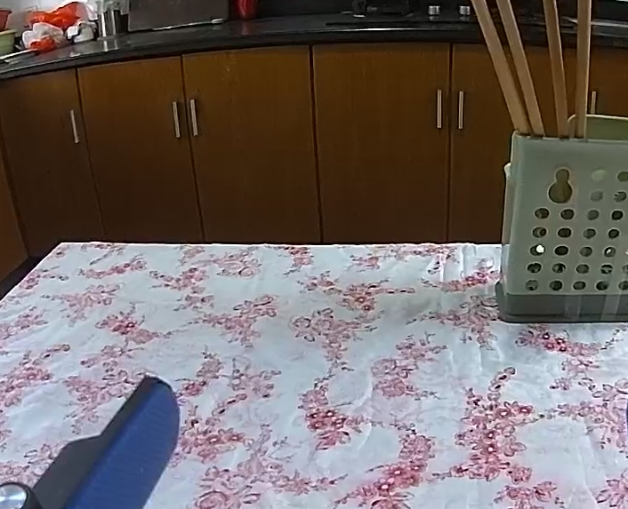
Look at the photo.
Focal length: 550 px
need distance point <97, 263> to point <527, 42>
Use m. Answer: 1.2 m
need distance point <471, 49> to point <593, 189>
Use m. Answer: 1.1 m
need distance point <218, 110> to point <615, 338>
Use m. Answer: 1.3 m
